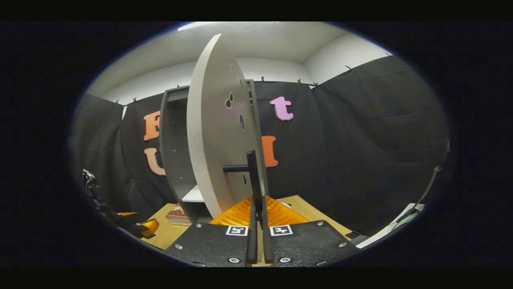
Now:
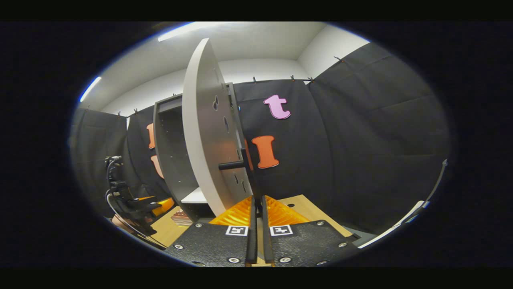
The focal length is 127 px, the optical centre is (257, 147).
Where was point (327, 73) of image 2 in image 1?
[334, 80]
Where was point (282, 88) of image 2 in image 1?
[288, 90]
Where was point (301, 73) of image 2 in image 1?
[306, 77]
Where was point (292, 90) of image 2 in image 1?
[297, 94]
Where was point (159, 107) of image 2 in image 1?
[168, 96]
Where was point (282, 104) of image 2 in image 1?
[287, 106]
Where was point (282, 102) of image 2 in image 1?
[287, 104]
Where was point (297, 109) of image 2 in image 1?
[300, 112]
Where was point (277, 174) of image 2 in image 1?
[275, 174]
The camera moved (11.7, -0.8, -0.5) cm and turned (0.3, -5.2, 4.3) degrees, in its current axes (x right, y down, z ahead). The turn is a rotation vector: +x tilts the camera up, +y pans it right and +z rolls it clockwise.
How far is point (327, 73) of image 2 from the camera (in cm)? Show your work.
Match in image 1: (334, 80)
Lens distortion: too large to triangulate
Estimated depth ≈ 85.9 cm
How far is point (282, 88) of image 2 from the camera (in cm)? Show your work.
Match in image 1: (288, 90)
Lens distortion: too large to triangulate
Estimated depth ≈ 109.8 cm
